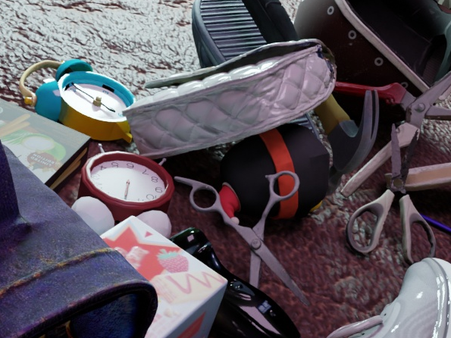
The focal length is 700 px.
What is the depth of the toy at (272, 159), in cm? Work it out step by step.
Edge pixels: (220, 172), (329, 172)
Physical size ≈ 10.7 cm
Apparent size = 329 - 220 = 109 px
Depth = focal length * physical size / apparent size = 700 * 10.7 / 109 = 68.7 cm
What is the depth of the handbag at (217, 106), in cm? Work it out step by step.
Edge pixels: (130, 133), (336, 67)
Physical size ≈ 21.3 cm
Apparent size = sqrt((336 - 130)^2 + (133 - 67)^2) = 216 px
Depth = focal length * physical size / apparent size = 700 * 21.3 / 216 = 69.0 cm
